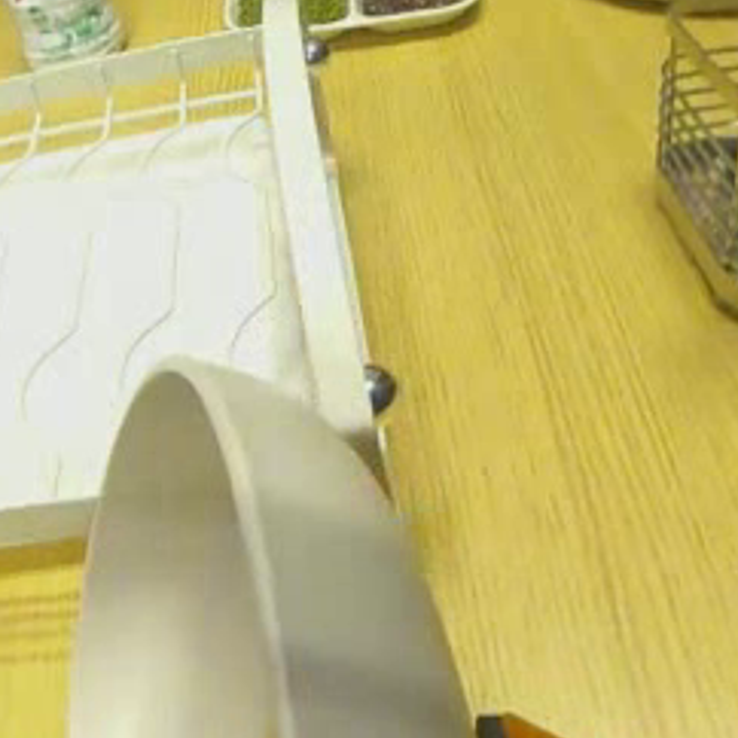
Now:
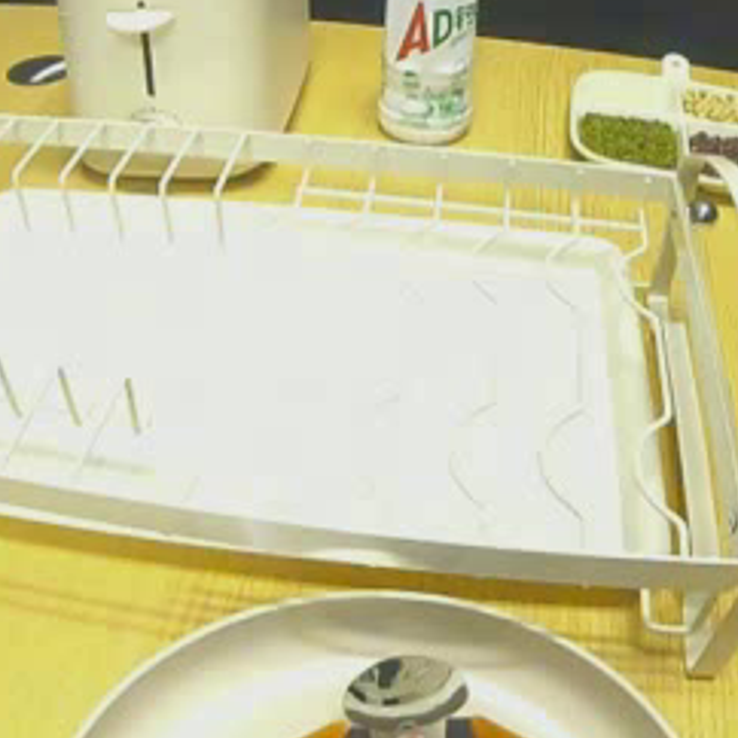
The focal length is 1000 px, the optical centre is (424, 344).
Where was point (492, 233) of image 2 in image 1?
[133, 145]
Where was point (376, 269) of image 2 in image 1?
[13, 218]
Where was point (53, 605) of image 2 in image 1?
out of view
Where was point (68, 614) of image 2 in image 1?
out of view
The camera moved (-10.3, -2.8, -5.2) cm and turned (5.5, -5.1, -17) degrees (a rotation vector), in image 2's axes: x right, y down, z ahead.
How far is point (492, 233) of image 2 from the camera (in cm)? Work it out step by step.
Same point in image 1: (133, 145)
Lens distortion: too large to triangulate
Estimated depth ≈ 52.6 cm
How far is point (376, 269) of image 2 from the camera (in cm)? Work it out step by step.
Same point in image 1: (13, 218)
Lens distortion: too large to triangulate
Estimated depth ≈ 49.5 cm
